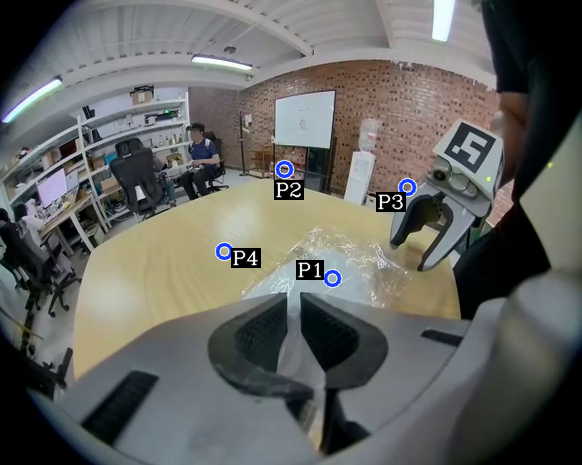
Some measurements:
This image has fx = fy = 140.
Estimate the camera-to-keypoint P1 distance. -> 16.1 cm
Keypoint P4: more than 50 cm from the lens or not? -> no
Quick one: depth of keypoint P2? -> 277.4 cm
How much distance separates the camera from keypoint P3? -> 175.7 cm
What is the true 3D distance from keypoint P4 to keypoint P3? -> 260.1 cm
